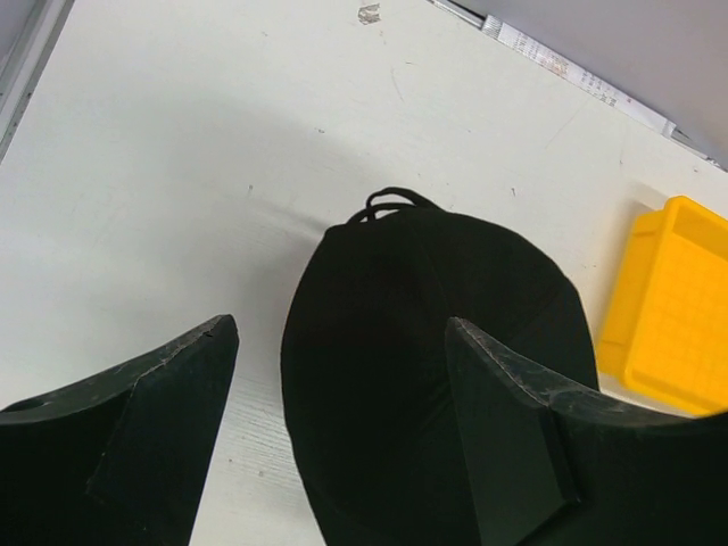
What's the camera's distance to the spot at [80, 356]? Approx. 42.1 cm.
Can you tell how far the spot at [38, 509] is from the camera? Approx. 6.3 cm.
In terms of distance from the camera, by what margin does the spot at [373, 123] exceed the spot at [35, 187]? Approx. 9.0 cm.
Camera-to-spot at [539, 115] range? Approx. 56.5 cm.
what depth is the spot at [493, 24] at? Approx. 55.8 cm.
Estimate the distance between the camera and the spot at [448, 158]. Approx. 52.9 cm.
